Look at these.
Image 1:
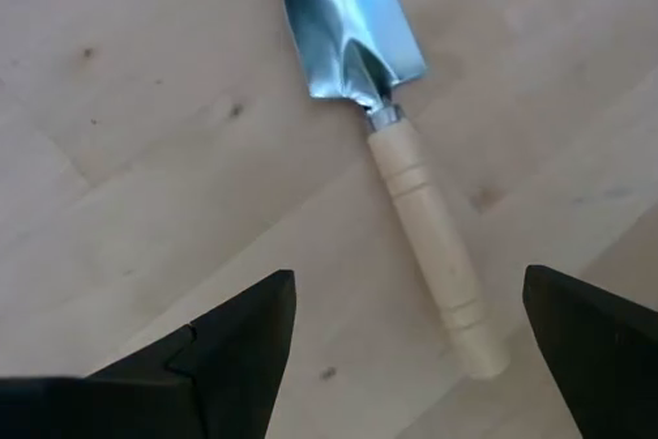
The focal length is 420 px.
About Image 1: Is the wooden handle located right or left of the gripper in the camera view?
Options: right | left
right
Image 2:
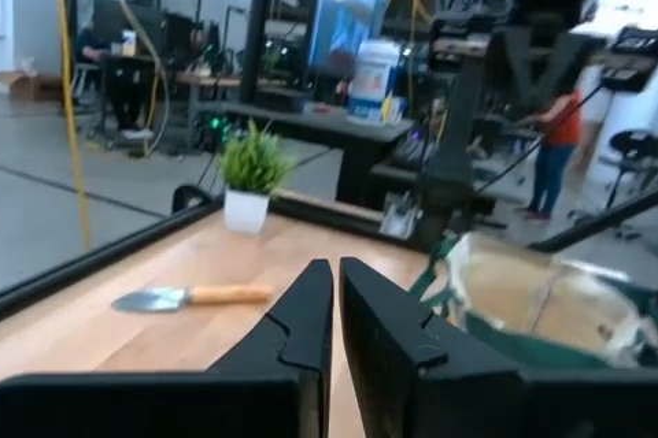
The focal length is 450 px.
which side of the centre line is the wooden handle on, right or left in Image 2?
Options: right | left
left
